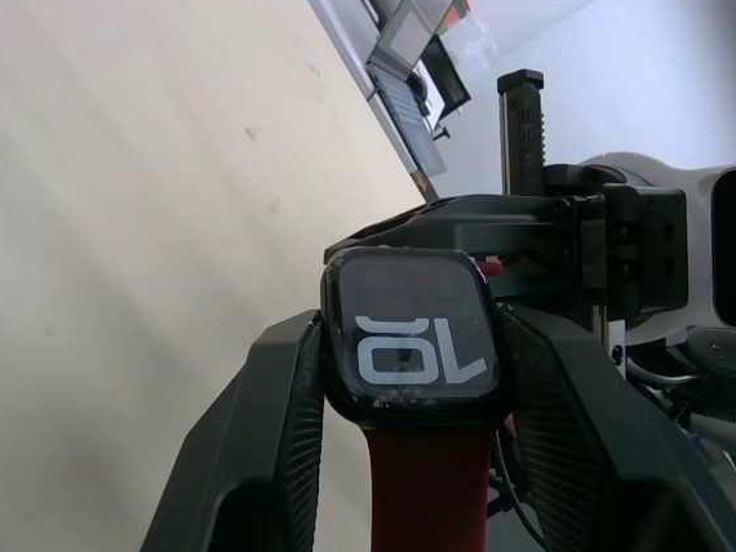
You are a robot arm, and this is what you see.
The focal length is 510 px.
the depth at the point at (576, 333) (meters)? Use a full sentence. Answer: From the viewpoint of this photo, the point at (576, 333) is 0.082 m away.
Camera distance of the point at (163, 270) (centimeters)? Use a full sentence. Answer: In this image, the depth of the point at (163, 270) is roughly 20.9 cm.
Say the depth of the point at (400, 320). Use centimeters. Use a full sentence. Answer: From where the picture was taken, the point at (400, 320) is about 9.5 cm away.
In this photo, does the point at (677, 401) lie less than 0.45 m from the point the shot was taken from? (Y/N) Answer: Y
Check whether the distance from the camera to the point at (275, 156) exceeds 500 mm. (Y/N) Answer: N
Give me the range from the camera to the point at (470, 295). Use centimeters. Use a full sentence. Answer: The point at (470, 295) lies at roughly 10.0 cm from the camera.
